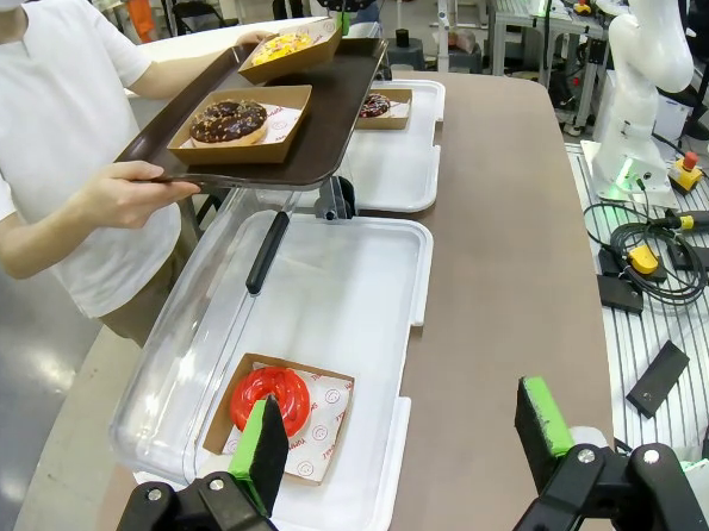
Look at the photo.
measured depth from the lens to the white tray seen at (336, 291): 58.8 centimeters
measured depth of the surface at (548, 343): 51.3 centimeters
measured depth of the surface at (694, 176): 82.4 centimeters
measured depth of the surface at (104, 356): 160.2 centimeters
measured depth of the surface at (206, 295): 59.2 centimeters
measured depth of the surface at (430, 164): 72.4 centimeters
